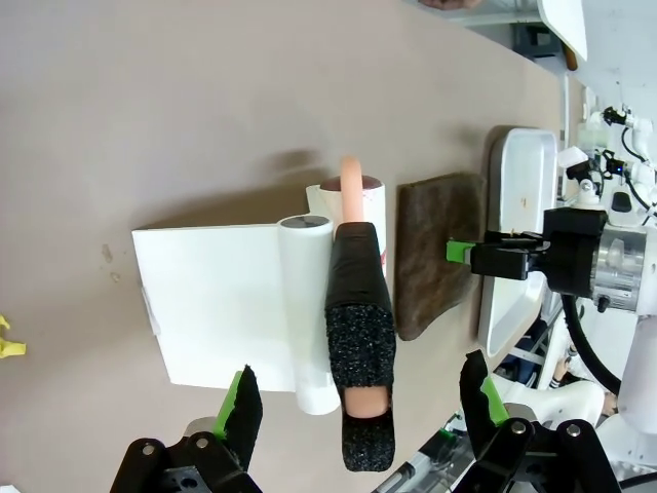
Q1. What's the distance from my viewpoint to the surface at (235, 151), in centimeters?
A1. 22.0 cm

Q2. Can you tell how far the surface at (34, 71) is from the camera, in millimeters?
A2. 127 mm

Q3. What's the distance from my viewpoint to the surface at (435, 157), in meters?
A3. 0.367 m

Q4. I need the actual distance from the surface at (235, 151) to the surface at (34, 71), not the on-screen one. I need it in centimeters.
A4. 13.2 cm

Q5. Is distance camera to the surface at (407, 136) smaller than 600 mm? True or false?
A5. true

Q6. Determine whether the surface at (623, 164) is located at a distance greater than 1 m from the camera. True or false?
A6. true

